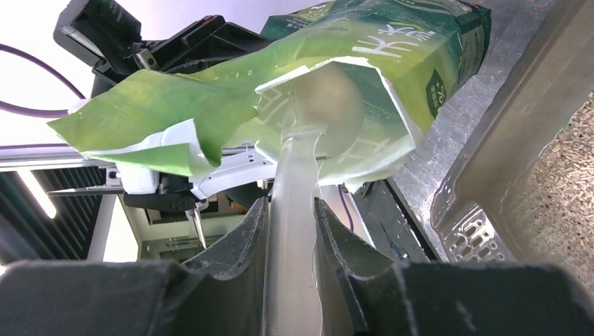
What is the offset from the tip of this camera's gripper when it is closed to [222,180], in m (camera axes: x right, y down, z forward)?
(-0.139, 0.005, 0.430)

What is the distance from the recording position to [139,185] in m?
0.535

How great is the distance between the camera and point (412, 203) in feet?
1.518

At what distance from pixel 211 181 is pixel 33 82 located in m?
0.495

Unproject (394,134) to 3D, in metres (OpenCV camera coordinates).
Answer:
(0.053, -0.018, 0.163)

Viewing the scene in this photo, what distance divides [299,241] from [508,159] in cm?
25.2

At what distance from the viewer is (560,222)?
259 mm

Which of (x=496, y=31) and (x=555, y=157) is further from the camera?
(x=496, y=31)

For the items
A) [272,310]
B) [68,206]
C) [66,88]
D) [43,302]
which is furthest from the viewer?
[68,206]

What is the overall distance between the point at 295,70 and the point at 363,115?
4.5cm

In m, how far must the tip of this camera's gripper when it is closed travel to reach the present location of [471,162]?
0.182

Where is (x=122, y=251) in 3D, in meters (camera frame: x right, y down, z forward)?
(-2.707, 1.295, 4.672)

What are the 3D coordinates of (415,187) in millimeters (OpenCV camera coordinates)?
(180, 29, 455)

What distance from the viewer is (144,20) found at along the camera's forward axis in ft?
2.118

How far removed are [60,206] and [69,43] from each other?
13.437 ft

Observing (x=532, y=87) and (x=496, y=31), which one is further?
(x=496, y=31)

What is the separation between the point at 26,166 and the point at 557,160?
1092 mm

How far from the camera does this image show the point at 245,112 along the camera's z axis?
0.157 m

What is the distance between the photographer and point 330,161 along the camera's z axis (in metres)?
0.165

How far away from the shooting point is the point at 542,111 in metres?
0.245

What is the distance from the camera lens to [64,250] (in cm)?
349.5

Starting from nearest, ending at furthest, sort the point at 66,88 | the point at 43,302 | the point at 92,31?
the point at 43,302
the point at 92,31
the point at 66,88

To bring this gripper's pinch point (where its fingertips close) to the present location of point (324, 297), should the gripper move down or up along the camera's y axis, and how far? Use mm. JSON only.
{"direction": "down", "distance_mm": 22}

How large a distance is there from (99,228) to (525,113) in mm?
5020

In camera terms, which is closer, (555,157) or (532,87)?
(532,87)

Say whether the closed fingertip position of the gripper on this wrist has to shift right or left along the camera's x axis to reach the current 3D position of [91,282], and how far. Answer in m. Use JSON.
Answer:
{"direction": "left", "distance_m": 0.020}

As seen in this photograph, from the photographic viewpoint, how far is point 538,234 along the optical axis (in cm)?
27.8
